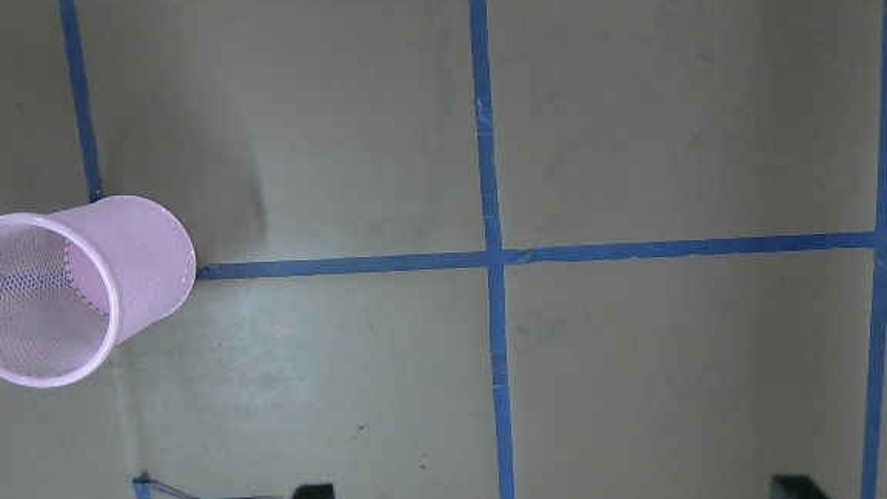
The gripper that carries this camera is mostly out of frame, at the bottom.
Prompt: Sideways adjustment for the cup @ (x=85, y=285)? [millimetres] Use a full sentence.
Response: The left/right gap between the gripper fingers and the cup @ (x=85, y=285) measures 273 millimetres left.

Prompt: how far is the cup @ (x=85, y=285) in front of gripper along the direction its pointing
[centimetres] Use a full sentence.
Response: The approach-axis offset between the TCP and the cup @ (x=85, y=285) is 29.3 centimetres.

